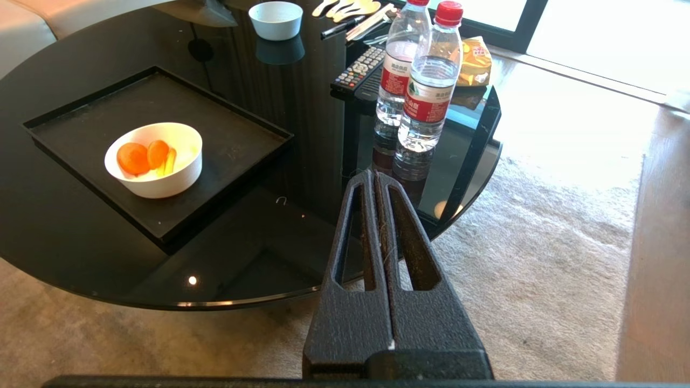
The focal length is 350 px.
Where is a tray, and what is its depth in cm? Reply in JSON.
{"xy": [75, 132], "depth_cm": 55.1}
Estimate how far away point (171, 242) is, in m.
0.427
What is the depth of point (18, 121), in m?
0.568
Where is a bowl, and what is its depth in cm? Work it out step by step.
Pixel: (152, 186)
Opposite edges: (104, 160), (201, 160)
Span in the image = 201 - 104 = 97 px
Real span ≈ 12.4 cm
Distance from the camera = focal length * real span / span in the image = 350 * 12.4 / 97 = 44.7 cm
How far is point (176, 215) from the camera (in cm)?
44.7
